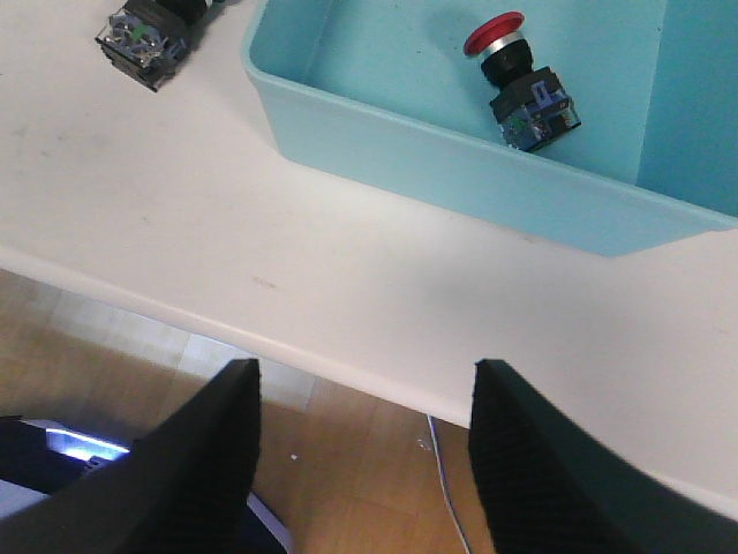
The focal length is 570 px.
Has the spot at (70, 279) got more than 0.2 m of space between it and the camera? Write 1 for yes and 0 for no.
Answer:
1
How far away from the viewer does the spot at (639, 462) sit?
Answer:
about 0.326 m
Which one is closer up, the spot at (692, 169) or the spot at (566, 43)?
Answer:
the spot at (692, 169)
